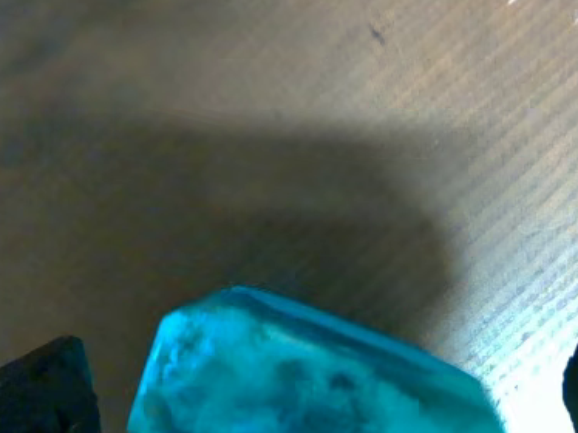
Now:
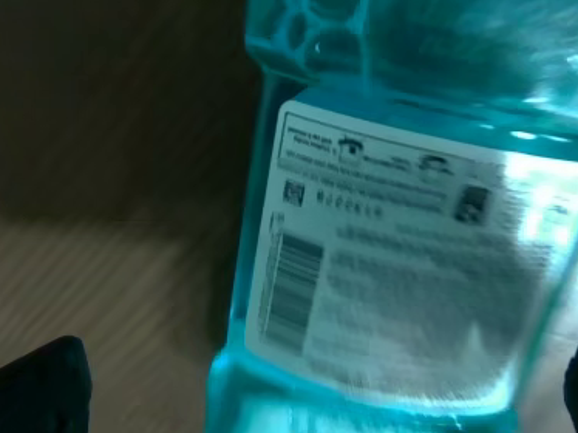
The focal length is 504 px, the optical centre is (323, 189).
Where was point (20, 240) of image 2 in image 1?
out of view
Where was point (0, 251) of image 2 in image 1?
out of view
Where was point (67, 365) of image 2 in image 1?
on the gripper
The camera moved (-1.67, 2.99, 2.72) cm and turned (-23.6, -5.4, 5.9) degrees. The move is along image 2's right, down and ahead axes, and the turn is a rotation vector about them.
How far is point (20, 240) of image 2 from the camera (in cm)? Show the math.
In image 1: out of view, so can't triangulate
Depth ≈ 13.9 cm
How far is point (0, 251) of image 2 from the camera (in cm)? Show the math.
In image 1: out of view, so can't triangulate
Depth ≈ 14.0 cm
